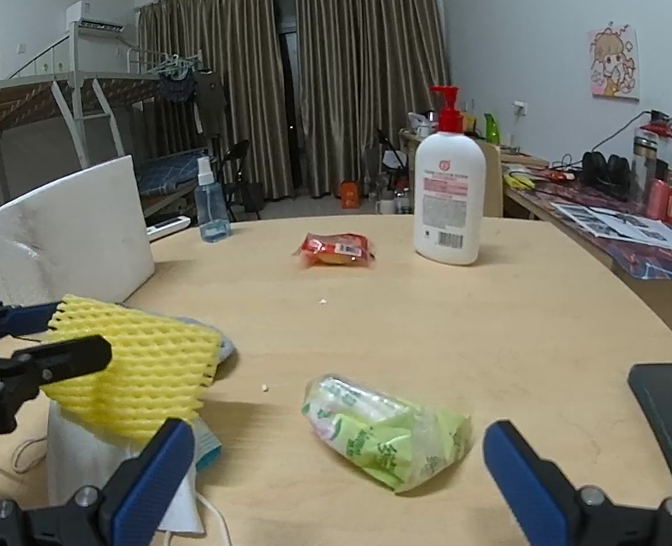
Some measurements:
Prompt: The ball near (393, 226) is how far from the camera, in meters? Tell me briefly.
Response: No ball in view, so I can't say.

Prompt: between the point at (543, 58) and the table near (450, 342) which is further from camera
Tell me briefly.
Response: The point at (543, 58) is further away.

